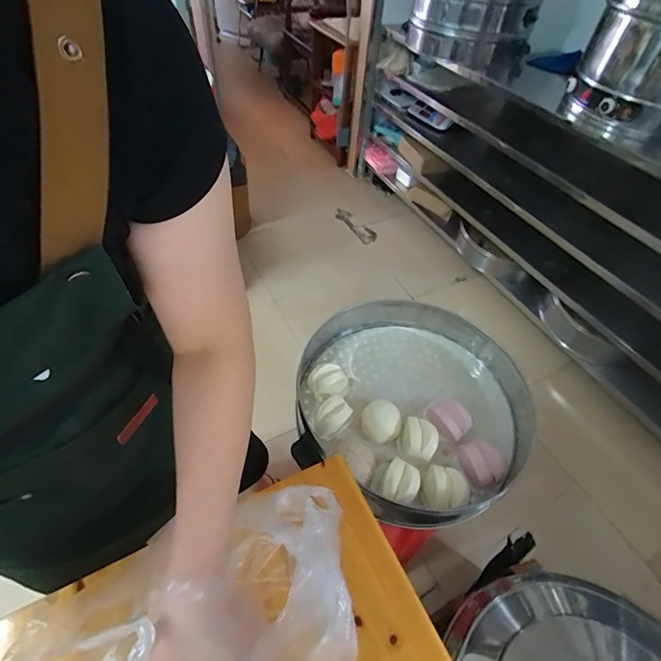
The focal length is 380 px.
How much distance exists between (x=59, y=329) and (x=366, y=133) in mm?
2532

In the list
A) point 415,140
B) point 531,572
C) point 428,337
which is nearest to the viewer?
point 531,572

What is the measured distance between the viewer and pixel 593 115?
1.182 meters

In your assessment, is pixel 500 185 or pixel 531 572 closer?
pixel 531 572

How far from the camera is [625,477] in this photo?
129.7cm

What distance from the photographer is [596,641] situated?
2.168 ft

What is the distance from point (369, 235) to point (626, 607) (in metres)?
1.850

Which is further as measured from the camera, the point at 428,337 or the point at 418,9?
the point at 418,9

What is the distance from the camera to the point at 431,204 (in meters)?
2.062

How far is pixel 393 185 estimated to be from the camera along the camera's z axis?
2.353 metres

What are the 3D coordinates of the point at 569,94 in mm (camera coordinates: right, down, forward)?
(833, -823, 1290)

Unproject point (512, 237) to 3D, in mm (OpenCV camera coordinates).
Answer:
(790, -405, 1615)

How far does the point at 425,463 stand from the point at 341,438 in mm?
183

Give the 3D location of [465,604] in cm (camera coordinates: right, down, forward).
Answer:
(30.0, 60.5, 83.5)

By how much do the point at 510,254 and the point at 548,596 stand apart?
1.305m

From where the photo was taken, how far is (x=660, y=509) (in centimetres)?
118.9

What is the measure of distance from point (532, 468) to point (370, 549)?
1043mm

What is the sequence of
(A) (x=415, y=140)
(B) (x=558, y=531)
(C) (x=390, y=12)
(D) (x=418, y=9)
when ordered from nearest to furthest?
(B) (x=558, y=531), (D) (x=418, y=9), (C) (x=390, y=12), (A) (x=415, y=140)

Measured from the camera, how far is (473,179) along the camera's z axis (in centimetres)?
170.8

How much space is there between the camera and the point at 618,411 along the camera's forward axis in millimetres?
1382

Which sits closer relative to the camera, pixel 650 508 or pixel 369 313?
pixel 369 313

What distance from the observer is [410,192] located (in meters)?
2.196

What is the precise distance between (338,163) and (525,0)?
144.2cm
